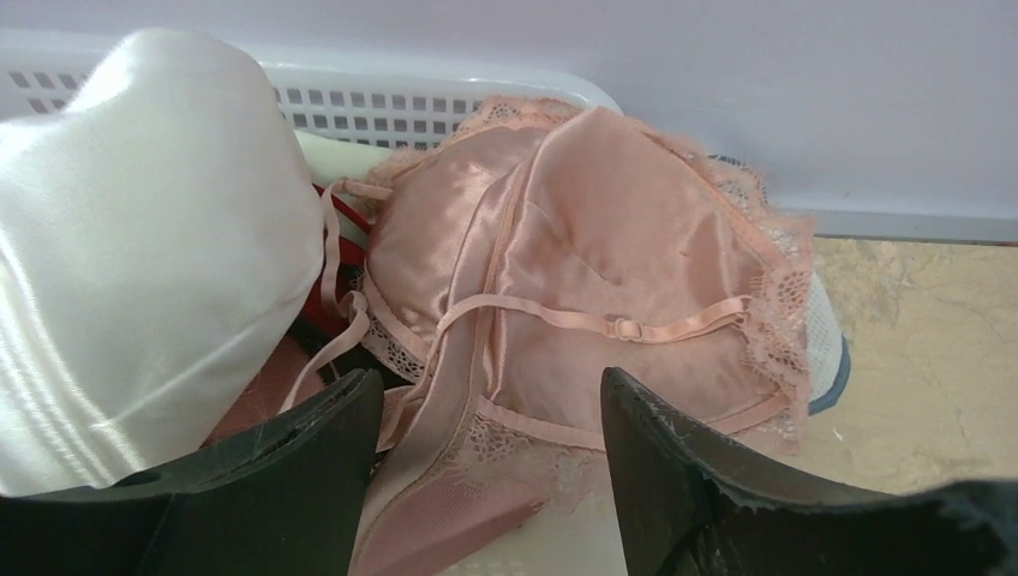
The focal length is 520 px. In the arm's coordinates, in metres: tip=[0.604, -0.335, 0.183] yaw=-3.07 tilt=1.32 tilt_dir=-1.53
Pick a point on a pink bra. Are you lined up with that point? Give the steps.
Pink bra: pixel (585, 251)
Where the gripper would land if it went straight down: (464, 464)
Gap right in the picture ≈ 0.036 m
Gap up in the picture ≈ 0.057 m
Picture right, in the arm's axes = (cos(yaw), sin(yaw)) = (cos(-3.07), sin(-3.07)) = (-0.997, -0.072)
Picture up, in the arm's axes = (-sin(yaw), cos(yaw)) = (0.072, -0.997)
Move = gap right × picture right + gap up × picture up = 0.036 × (-0.997, -0.072) + 0.057 × (0.072, -0.997) = (-0.032, -0.059) m
New position = tip + move = (0.604, -0.335) + (-0.032, -0.059) = (0.572, -0.394) m
Distance to move = √((-0.032)² + (-0.059)²) = 0.067 m
Lined up (within 0.02 m)? 0.067 ≥ 0.02, so no
